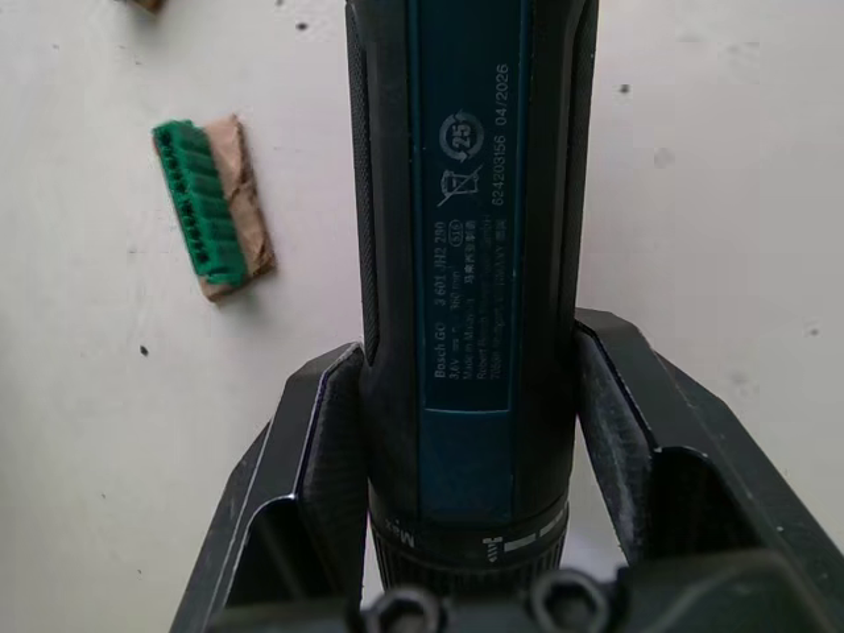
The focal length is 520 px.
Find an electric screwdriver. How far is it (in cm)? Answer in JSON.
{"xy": [472, 89], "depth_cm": 6.4}
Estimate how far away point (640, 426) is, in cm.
6.2
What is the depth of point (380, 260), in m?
0.07
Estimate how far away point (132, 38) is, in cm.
15.0
